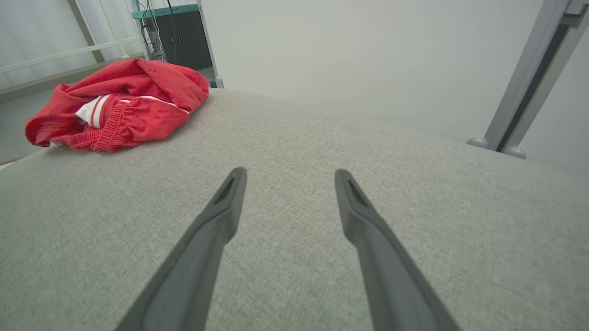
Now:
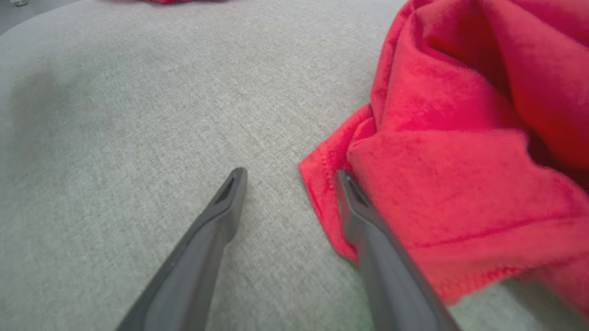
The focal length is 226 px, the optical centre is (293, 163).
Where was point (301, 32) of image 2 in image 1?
[231, 163]
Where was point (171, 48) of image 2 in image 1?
[117, 207]
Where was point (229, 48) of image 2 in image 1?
[168, 196]
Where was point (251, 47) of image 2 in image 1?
[187, 190]
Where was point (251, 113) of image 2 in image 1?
hidden
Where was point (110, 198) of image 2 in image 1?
out of view
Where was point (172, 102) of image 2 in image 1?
[114, 270]
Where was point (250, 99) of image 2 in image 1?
hidden
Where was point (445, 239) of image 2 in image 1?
out of view
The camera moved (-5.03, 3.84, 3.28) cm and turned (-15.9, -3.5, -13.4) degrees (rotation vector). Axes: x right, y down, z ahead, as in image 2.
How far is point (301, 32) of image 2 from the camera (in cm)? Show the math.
Match in image 1: (231, 163)
Lens distortion: small
Corrected for the turn = (231, 163) rotated by (15.9, 3.5, 13.4) degrees = (252, 86)
Parallax in y = 86 - 32 = 54 px
Pixels from centre = 86 - 163 = -77 px
Depth = (focal length × move down - pixels from centre × move ahead) / parallax = (226 × 3.84 - (-77) × 3.28) / 54 = (867.84 - (-252.56)) / 54 = 1120.4 / 54 = 20.7 cm
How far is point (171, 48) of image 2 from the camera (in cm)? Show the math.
Match in image 1: (117, 207)
Lens distortion: small
Corrected for the turn = (117, 207) rotated by (15.9, 3.5, 13.4) degrees = (139, 105)
Parallax in y = 105 - 48 = 57 px
Pixels from centre = 105 - 163 = -58 px
Depth = (focal length × move down - pixels from centre × move ahead) / parallax = (226 × 3.84 - (-58) × 3.28) / 57 = (867.84 - (-190.24)) / 57 = 1058.08 / 57 = 18.6 cm
